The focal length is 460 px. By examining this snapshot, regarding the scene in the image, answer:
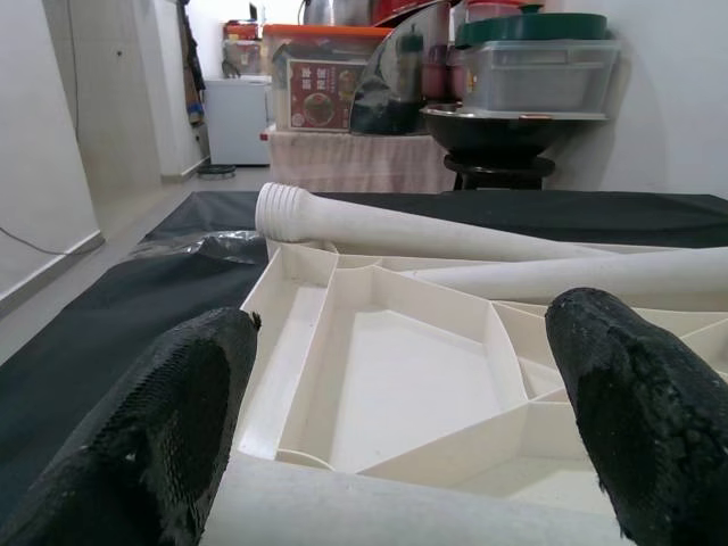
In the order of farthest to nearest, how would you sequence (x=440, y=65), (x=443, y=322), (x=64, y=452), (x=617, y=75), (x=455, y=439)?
(x=440, y=65) → (x=617, y=75) → (x=443, y=322) → (x=455, y=439) → (x=64, y=452)

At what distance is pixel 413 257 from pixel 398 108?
101.6cm

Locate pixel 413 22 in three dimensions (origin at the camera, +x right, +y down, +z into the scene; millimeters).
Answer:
(123, -655, 1219)

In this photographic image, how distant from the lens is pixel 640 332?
74mm

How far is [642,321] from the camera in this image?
8.0cm

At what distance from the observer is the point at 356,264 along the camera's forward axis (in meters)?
0.36

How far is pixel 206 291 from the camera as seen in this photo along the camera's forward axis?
36.8 cm

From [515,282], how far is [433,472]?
0.538ft

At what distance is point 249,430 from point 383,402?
2.81 inches

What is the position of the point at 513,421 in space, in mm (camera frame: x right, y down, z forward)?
(68, 70, 216)

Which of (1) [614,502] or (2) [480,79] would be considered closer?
(1) [614,502]

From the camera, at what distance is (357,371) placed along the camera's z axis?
0.28m

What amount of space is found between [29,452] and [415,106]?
125.4 centimetres

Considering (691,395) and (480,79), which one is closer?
(691,395)

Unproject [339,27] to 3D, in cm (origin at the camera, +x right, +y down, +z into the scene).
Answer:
(-7.1, -63.3, 120.6)

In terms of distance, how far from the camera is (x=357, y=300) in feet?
1.12

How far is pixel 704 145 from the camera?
30.01 inches

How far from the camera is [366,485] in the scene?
0.18m

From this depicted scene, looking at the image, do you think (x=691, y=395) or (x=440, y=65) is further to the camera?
(x=440, y=65)

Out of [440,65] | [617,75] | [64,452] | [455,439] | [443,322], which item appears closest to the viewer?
[64,452]

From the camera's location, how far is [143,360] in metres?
0.07

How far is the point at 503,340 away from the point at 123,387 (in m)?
0.24

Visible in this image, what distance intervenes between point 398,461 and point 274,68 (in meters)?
1.26
